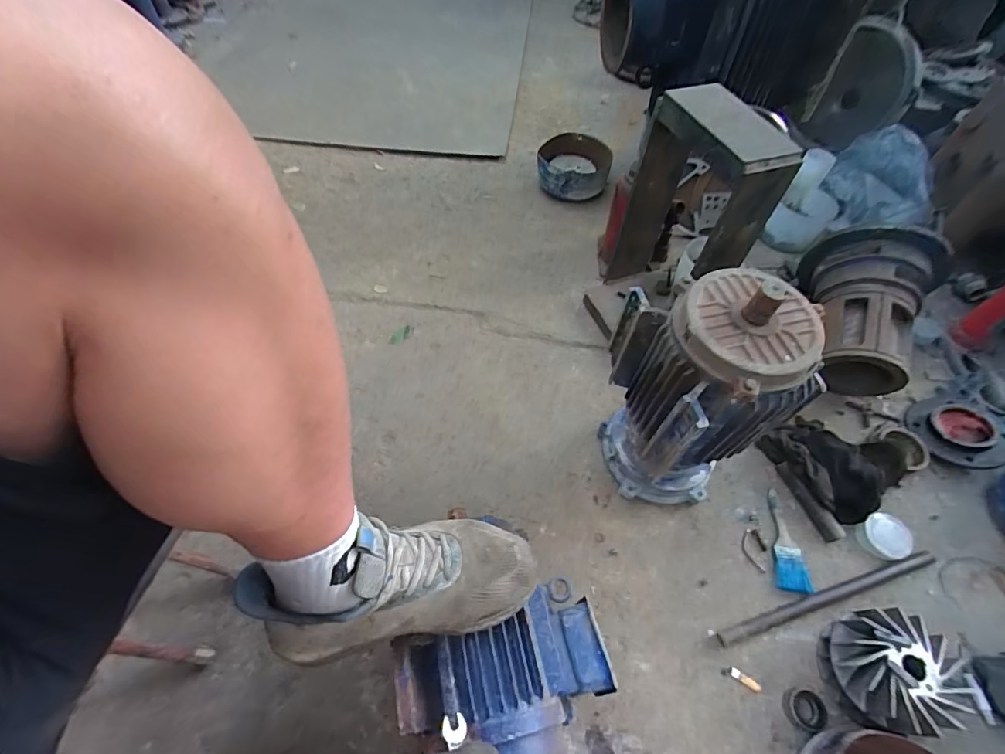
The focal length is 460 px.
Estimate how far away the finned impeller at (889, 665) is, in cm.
60.2
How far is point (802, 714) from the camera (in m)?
0.622
